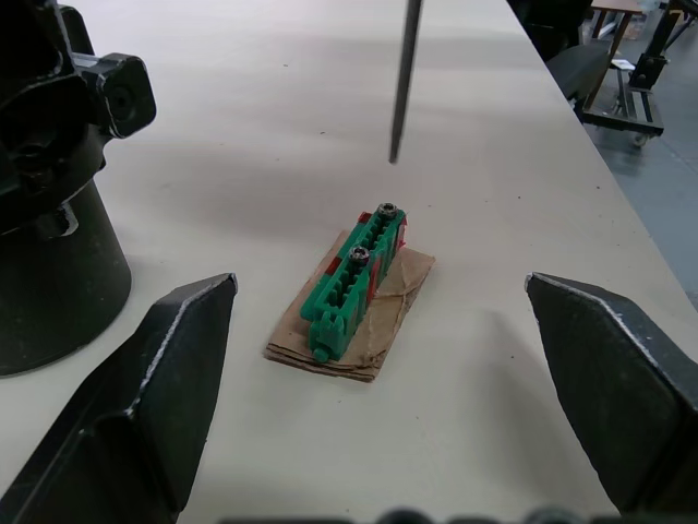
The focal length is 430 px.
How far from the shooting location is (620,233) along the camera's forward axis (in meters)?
0.147

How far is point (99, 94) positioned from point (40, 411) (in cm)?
6.7

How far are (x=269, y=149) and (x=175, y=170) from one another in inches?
1.52

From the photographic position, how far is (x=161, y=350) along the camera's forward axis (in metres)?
0.065

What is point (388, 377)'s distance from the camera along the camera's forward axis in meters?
0.100

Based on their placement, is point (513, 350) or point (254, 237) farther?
point (254, 237)

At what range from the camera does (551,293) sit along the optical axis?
9.0 centimetres

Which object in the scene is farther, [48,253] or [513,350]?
[513,350]

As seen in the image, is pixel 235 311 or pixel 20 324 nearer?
pixel 20 324

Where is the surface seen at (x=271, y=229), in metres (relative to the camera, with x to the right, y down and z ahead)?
(-0.025, -0.010, 0.139)

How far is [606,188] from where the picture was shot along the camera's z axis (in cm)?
17.0

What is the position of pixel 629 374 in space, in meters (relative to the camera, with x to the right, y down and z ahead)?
(0.043, 0.018, 0.066)

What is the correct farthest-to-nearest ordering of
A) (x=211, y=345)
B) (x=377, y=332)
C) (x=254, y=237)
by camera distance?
(x=254, y=237), (x=377, y=332), (x=211, y=345)

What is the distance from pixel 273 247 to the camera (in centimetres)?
13.3

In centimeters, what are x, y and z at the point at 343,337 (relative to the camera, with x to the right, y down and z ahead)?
(-0.2, 1.8, 9.8)

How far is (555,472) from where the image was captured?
0.278ft

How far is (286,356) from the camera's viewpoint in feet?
0.336

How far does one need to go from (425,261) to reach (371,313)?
0.100 feet

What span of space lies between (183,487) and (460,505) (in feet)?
0.163

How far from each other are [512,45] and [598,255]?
23.6 cm

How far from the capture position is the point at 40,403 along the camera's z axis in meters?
0.092

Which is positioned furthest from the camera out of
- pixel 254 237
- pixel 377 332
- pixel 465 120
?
pixel 465 120

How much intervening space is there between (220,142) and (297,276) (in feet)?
0.286
